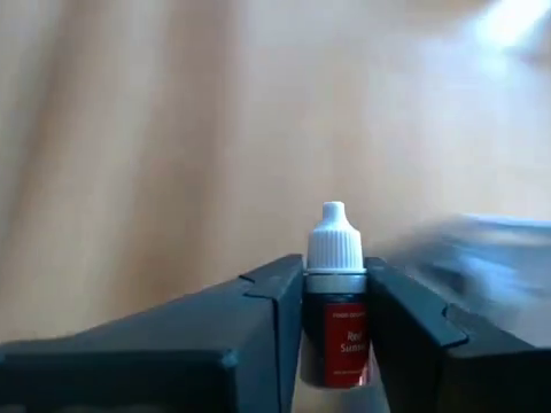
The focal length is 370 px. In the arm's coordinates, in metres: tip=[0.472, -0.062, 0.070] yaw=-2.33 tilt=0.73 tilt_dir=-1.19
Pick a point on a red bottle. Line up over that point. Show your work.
Red bottle: pixel (336, 333)
Spot straight below the gripper: (271, 287)
Offset right in the picture ≈ -0.008 m (measured in the arm's xy plane; from this camera angle, the point appears right of the landing spot)
Offset up in the picture ≈ -0.017 m
Picture right, in the arm's axes = (cos(yaw), sin(yaw)) = (cos(-2.33), sin(-2.33)) = (-0.688, -0.725)
Picture up, in the arm's axes = (-sin(yaw), cos(yaw)) = (0.725, -0.688)
Move = offset right × picture right + offset up × picture up = -0.008 × (-0.688, -0.725) + (-0.017) × (0.725, -0.688) = (-0.007, 0.017) m
Goal = tip + move = (0.472, -0.062) + (-0.007, 0.017) = (0.465, -0.045) m
Length of the move = √((-0.007)² + 0.017²) = 0.018 m
Lined up before the move (within 0.02 m)? 0.018 < 0.02, so yes
